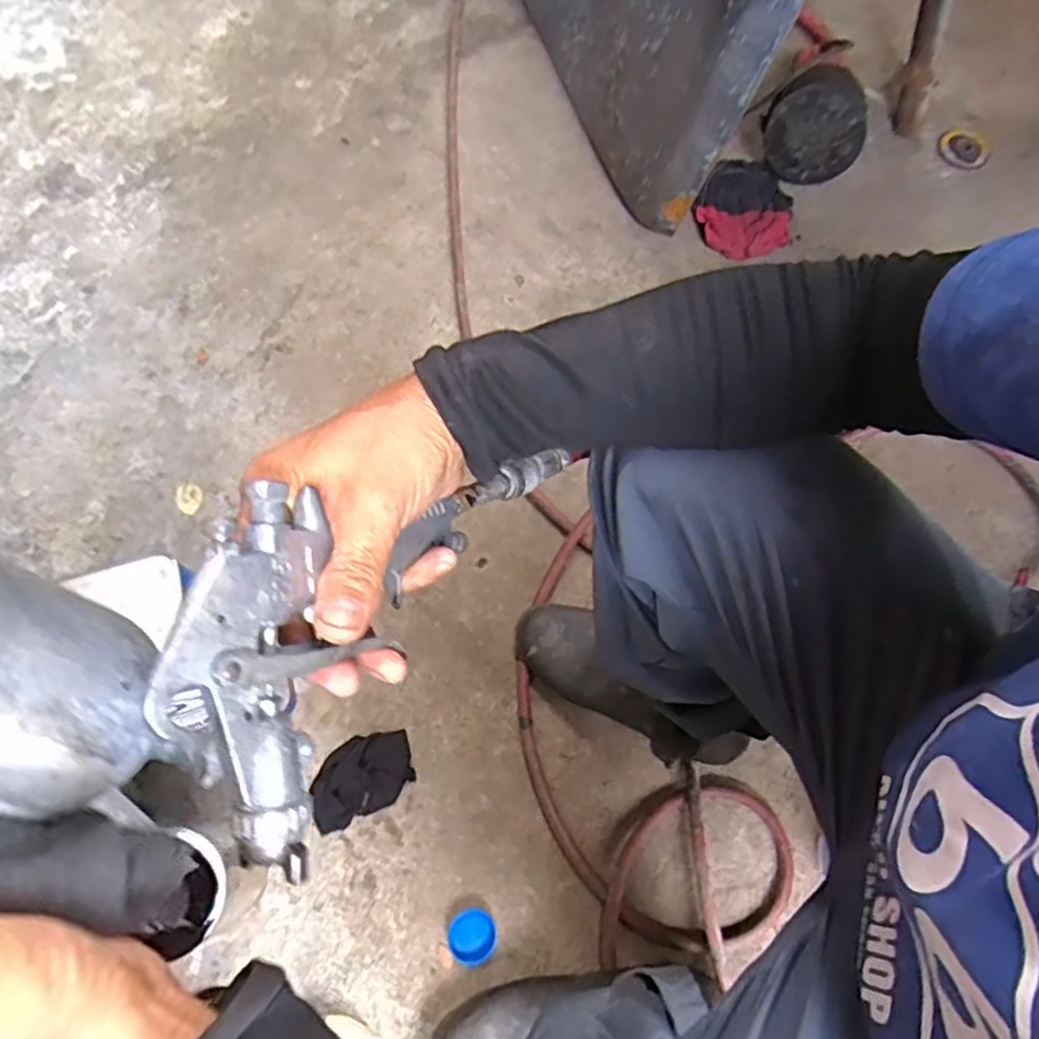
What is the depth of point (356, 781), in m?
0.72
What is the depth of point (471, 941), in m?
0.69
